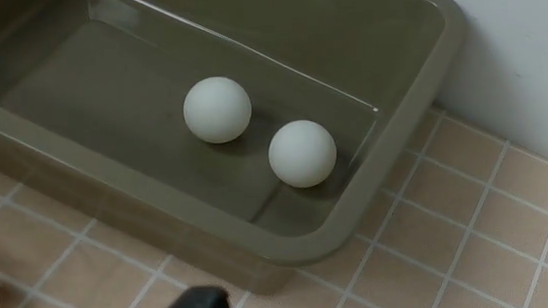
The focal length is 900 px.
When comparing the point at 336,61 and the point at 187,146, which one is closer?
the point at 187,146

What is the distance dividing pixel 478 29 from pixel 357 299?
0.190 meters

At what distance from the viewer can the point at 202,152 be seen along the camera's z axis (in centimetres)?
57.1

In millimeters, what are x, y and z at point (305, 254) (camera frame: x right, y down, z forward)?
(15, 46, 419)

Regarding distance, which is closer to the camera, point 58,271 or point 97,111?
point 58,271

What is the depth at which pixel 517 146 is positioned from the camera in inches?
23.78

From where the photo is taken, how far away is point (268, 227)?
1.766 feet

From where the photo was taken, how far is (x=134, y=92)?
0.598 m

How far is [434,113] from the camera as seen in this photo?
61.4 cm

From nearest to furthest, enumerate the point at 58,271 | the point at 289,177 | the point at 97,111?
the point at 58,271, the point at 289,177, the point at 97,111

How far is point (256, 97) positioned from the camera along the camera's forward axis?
23.87 inches

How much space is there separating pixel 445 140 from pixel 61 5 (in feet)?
0.916

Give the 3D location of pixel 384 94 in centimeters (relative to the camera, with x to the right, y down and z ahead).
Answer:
(7.4, -4.0, 60.3)

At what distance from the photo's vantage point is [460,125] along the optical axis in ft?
1.996

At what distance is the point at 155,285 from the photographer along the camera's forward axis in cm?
50.7

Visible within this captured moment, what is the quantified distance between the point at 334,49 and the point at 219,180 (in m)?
0.121

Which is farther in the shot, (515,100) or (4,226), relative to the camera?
(515,100)

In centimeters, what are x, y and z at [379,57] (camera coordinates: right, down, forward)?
(6.9, -6.4, 59.1)

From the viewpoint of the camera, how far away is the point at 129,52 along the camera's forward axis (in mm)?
621

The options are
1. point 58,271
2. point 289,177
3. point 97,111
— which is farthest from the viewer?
point 97,111

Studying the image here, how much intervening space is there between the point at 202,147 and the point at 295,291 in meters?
0.116

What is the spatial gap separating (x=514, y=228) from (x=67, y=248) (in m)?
0.263

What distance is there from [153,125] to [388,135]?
174 mm
